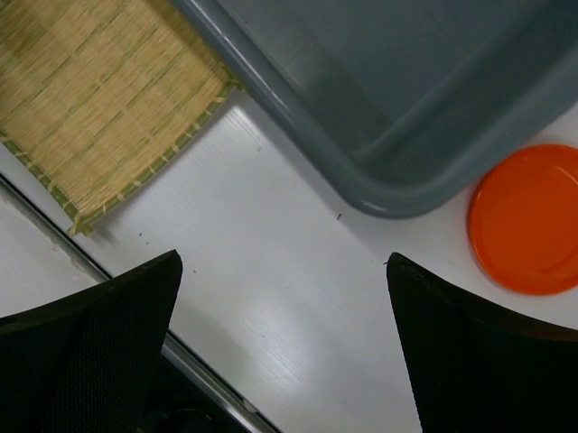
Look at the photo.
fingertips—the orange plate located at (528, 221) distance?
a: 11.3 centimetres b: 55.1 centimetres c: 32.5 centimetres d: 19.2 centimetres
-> c
